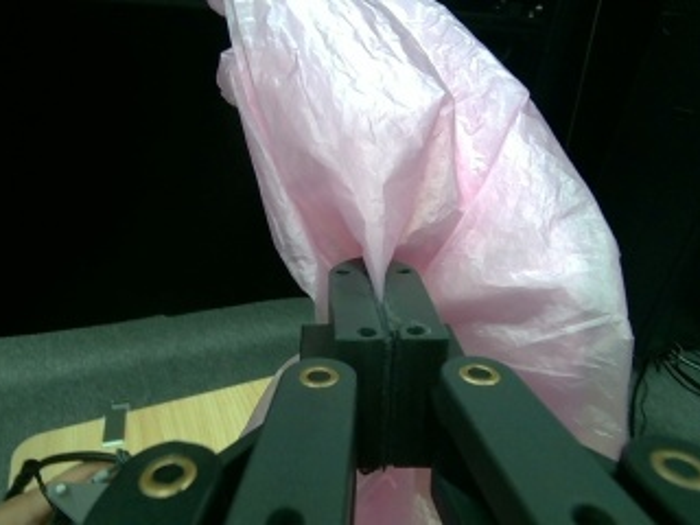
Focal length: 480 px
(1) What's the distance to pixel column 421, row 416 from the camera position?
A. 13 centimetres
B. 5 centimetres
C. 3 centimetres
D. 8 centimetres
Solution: D. 8 centimetres
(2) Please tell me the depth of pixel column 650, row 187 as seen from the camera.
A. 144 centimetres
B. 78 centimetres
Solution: A. 144 centimetres
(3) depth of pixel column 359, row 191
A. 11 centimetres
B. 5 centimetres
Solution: A. 11 centimetres
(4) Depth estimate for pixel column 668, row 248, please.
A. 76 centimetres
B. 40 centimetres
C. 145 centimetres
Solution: C. 145 centimetres
